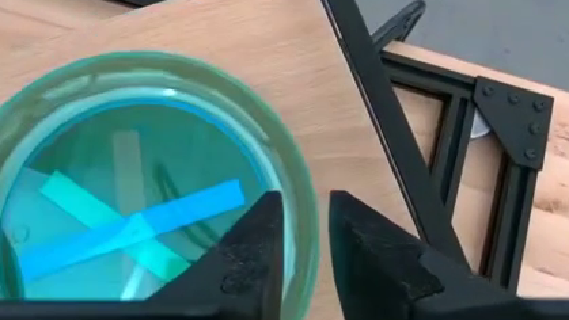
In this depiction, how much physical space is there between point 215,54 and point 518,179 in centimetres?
25.9

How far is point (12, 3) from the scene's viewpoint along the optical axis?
374 mm

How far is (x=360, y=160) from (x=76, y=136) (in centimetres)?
13.2

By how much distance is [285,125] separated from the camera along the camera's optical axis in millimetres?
200

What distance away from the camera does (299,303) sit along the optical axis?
0.187 metres

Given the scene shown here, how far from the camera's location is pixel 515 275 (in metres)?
0.328

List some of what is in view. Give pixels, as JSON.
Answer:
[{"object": "small see-through teal plate", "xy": [124, 197]}]

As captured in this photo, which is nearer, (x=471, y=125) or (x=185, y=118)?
(x=185, y=118)

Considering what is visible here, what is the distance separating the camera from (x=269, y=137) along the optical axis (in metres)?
0.199

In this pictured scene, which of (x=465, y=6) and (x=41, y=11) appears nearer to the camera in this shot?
(x=41, y=11)

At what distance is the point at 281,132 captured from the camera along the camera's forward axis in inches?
7.80

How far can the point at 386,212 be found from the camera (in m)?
0.205

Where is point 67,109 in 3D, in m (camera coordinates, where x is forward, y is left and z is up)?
(0.199, 0.100, 0.023)

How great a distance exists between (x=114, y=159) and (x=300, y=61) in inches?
3.89

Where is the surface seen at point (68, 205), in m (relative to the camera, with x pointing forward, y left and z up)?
(0.195, 0.096, -0.020)

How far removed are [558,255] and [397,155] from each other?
23.2 cm

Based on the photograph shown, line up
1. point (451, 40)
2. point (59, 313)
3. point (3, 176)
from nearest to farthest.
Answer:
point (59, 313) < point (3, 176) < point (451, 40)

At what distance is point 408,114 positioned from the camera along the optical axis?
0.362 meters
